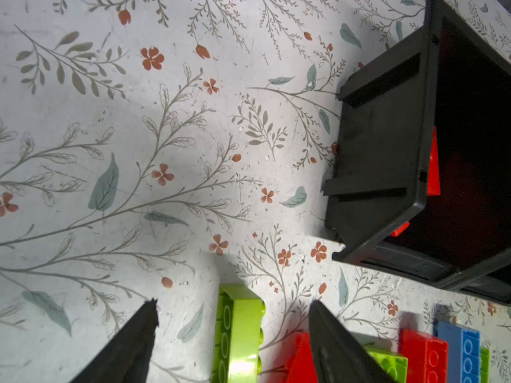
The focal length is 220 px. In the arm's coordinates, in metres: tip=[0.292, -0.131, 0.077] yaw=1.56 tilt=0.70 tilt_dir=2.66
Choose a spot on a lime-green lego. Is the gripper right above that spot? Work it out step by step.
Lime-green lego: at (238, 331)
Where the gripper would land: (199, 278)
Gap right in the image ≈ 0.015 m
Gap up in the image ≈ -0.022 m
Image right, in the arm's axes = (cos(yaw), sin(yaw)) = (cos(1.56), sin(1.56)) = (0.011, 1.000)
Image up, in the arm's axes = (-sin(yaw), cos(yaw)) = (-1.000, 0.011)
Move = gap right × image right + gap up × image up = 0.015 × (0.011, 1.000) + (-0.022) × (-1.000, 0.011) = (0.022, 0.015) m
New position = tip + move = (0.292, -0.131) + (0.022, 0.015) = (0.314, -0.116) m
Distance to move = √(0.022² + 0.015²) = 0.027 m
Lined up (within 0.02 m)? 0.027 ≥ 0.02, so no
